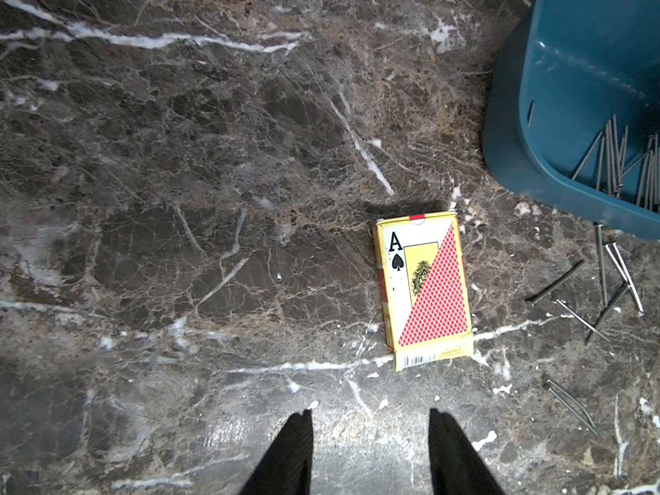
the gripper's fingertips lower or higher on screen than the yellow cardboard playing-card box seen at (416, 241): Lower
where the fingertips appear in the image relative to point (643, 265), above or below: Below
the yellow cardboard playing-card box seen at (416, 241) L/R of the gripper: Right
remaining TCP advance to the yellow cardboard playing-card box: 144 mm
